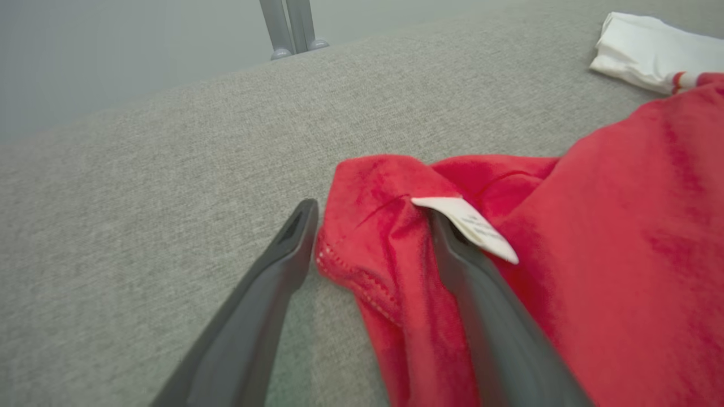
In camera coordinates, pixel <445, 160> has a depth of 0.117 m.
The range from the camera to pixel <295, 67> is 0.192 m.
The distance from the camera to pixel <577, 195> is 0.102 m.
The segment joining pixel <445, 160> and pixel <577, 195> has a length of 0.050 m.
From where the picture was taken, pixel <660, 294> is about 0.086 m away.
Looking through the camera, pixel <125, 384> is about 0.079 m away.
